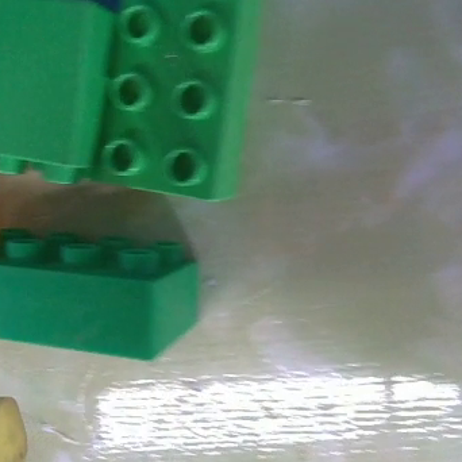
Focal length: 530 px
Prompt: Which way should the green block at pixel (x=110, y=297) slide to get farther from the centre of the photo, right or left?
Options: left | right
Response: left

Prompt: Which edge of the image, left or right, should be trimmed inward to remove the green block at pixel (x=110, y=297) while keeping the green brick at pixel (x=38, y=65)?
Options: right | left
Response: right

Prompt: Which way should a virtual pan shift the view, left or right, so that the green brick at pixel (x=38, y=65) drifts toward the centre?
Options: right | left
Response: left

